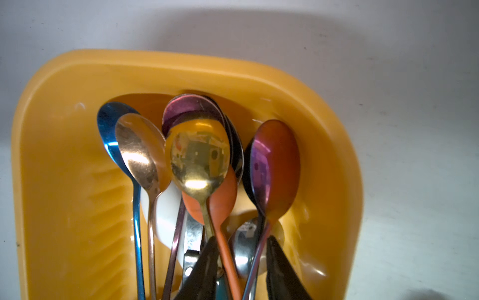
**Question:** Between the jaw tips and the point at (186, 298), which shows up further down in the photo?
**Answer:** the point at (186, 298)

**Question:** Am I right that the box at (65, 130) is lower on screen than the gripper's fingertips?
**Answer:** no

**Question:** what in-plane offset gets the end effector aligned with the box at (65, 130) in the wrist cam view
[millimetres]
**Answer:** 94 mm to the left, 56 mm up

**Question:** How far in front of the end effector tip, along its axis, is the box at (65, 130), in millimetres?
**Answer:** 22 mm

